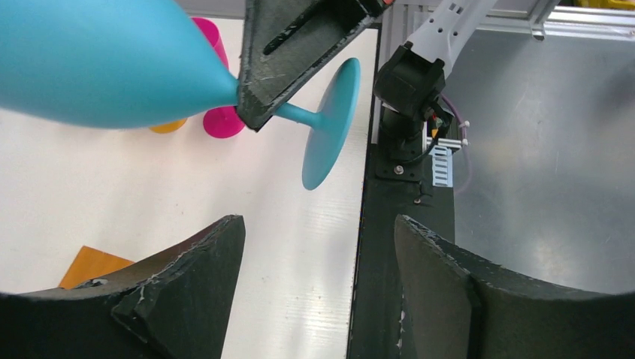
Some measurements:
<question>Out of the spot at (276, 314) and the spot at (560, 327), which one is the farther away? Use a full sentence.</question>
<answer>Between the spot at (276, 314) and the spot at (560, 327), the more distant from the lens is the spot at (276, 314).</answer>
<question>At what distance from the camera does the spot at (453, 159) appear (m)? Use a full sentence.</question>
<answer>The spot at (453, 159) has a depth from the camera of 0.512 m.</answer>
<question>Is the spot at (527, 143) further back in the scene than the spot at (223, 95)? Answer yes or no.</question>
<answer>yes</answer>
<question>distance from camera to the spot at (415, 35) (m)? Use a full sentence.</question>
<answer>The distance from the camera to the spot at (415, 35) comes out to 0.399 m.</answer>
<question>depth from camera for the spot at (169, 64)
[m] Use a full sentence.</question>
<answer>The spot at (169, 64) is at a depth of 0.144 m.</answer>
